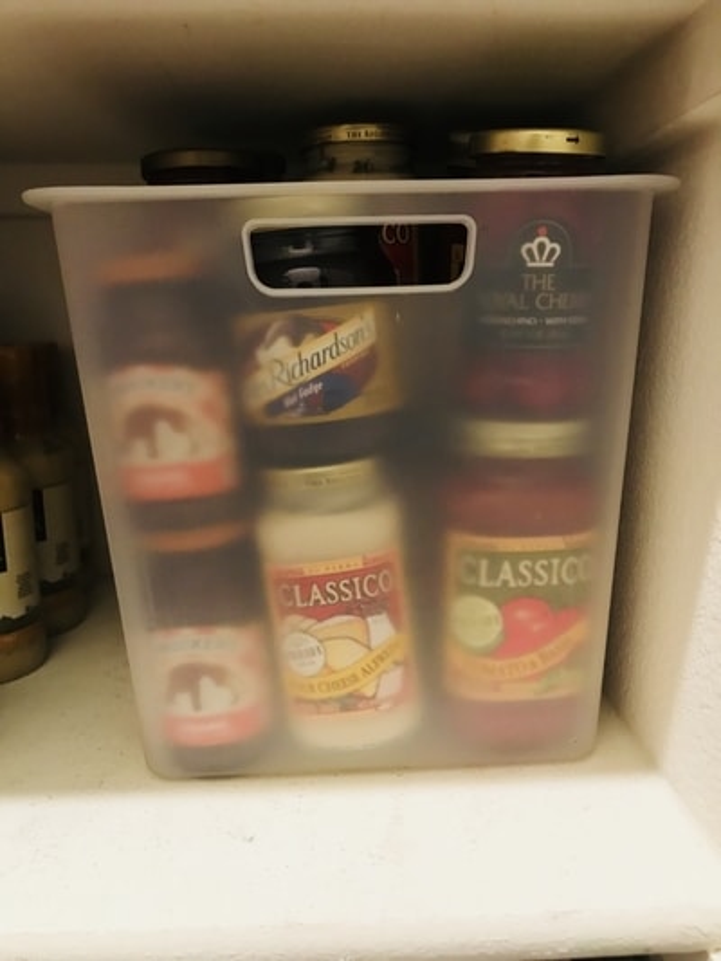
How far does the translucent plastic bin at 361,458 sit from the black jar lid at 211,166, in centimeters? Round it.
approximately 17 centimeters
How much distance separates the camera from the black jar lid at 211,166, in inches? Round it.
approximately 28 inches
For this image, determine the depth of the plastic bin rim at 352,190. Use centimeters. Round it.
approximately 61 centimeters
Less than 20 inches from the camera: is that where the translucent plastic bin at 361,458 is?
no
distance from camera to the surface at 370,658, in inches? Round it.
approximately 26 inches
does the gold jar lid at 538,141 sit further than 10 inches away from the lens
yes
